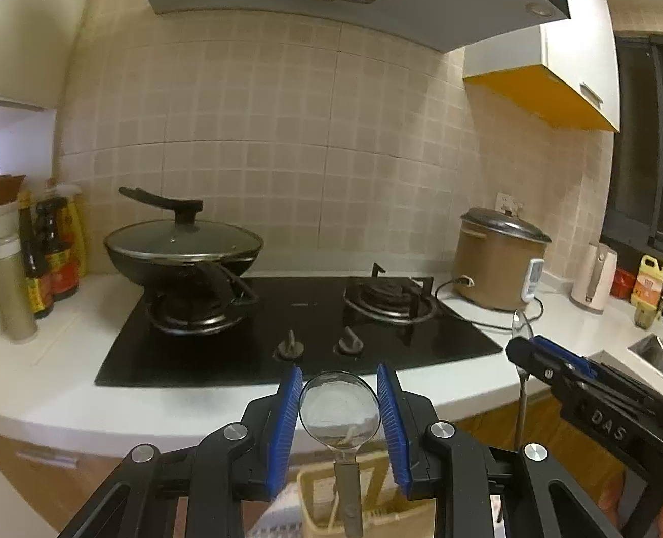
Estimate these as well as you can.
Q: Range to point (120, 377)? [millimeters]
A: 357 millimeters
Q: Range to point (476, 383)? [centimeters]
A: 44.5 centimeters
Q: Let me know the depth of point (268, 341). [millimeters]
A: 508 millimeters
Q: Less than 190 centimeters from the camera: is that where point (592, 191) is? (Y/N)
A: Y
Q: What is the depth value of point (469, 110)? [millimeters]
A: 898 millimeters
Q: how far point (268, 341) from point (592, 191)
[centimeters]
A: 134.4 centimeters
